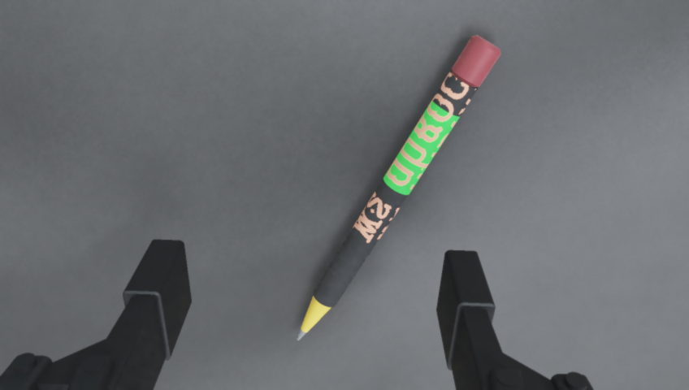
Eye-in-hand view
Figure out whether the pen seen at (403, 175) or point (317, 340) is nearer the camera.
the pen seen at (403, 175)

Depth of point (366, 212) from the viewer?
19.4 cm

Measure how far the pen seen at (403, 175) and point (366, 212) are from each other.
2.0 cm

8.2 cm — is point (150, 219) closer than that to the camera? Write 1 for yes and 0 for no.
0

